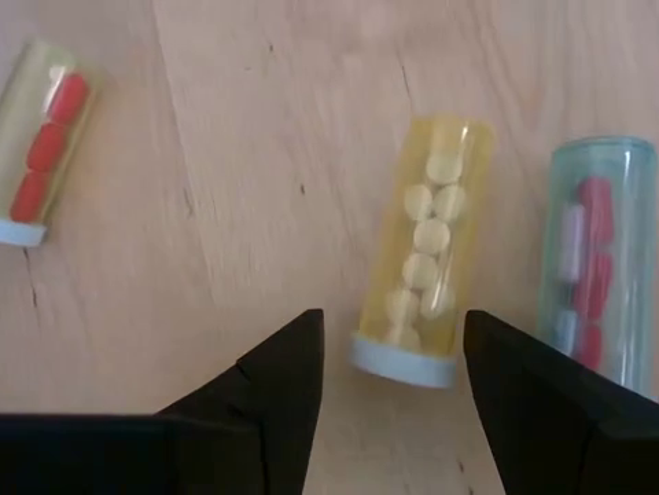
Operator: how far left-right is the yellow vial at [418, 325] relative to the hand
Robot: Approximately 0.8 cm to the right.
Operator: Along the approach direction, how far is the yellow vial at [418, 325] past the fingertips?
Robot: Still 0.6 cm.
